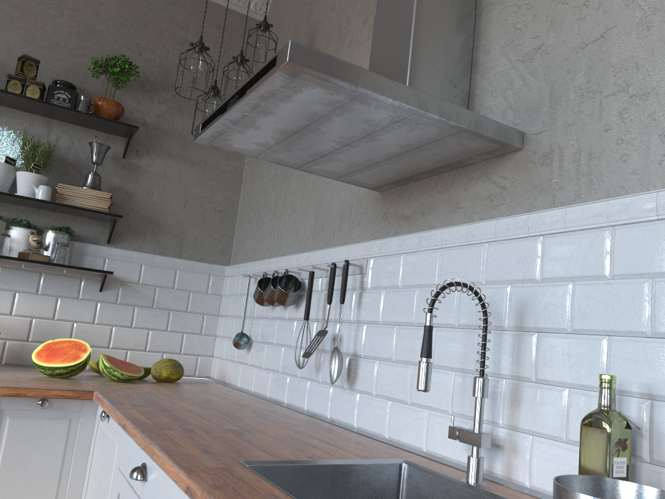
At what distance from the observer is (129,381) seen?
2641mm

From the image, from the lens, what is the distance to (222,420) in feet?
6.10

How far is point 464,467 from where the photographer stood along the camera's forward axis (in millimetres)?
1491

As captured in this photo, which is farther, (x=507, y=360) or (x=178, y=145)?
(x=178, y=145)

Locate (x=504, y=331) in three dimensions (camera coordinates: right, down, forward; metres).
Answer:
(0.38, 0.21, 1.47)

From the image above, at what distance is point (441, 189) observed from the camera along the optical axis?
1.86 m

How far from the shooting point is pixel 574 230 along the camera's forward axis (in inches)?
52.6

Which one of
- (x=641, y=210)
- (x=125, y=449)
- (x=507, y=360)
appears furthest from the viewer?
(x=125, y=449)

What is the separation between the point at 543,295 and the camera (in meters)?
1.38

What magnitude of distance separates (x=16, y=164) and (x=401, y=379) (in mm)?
2374

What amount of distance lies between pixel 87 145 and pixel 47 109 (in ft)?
0.92

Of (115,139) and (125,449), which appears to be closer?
(125,449)

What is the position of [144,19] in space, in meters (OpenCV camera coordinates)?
(-1.24, -1.34, 3.36)

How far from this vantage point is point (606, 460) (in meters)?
1.04

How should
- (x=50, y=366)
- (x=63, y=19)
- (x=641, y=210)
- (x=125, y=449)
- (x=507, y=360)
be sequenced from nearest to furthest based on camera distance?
(x=641, y=210), (x=507, y=360), (x=125, y=449), (x=50, y=366), (x=63, y=19)

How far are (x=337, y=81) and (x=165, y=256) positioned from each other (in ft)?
7.60

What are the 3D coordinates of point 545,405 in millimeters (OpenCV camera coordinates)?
(431, 357, 1319)

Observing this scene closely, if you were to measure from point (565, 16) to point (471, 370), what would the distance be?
0.98 m

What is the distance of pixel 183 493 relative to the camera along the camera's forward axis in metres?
1.21

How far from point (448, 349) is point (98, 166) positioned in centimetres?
239

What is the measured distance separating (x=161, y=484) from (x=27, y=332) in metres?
1.94

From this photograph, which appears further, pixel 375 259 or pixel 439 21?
pixel 375 259

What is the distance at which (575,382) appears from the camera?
4.15ft
